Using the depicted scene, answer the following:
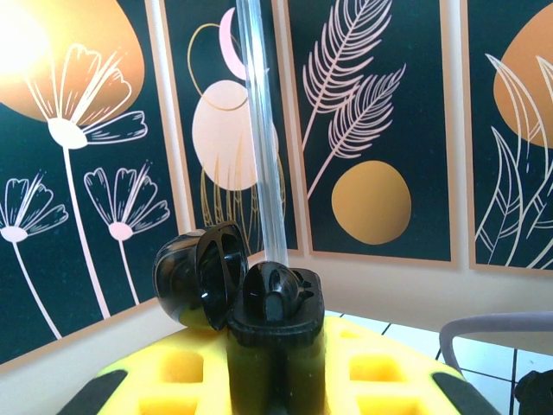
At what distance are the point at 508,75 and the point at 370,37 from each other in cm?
25.5

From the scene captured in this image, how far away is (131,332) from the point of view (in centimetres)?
58.9

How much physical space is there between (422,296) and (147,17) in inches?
29.52

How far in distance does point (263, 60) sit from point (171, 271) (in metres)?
0.832

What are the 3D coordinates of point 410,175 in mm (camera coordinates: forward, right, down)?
(669, 267, -66)

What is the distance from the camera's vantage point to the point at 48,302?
19.24 inches

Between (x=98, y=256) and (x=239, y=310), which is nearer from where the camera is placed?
(x=239, y=310)

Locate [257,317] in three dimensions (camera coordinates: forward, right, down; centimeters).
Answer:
(6.6, -0.3, 2.1)

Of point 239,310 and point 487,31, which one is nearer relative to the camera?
point 239,310

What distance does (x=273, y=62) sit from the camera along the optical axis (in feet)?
2.648

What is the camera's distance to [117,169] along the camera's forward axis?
57.0cm

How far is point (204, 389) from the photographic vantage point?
2.24 inches

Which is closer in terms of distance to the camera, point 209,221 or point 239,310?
point 239,310

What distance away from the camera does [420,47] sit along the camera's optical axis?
61.6cm

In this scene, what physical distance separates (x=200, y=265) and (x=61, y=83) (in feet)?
1.844

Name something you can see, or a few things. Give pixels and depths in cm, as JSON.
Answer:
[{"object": "black charging case", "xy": [276, 298], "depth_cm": 6.7}]

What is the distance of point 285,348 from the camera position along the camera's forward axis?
0.061 metres

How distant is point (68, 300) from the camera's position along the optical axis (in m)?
0.510
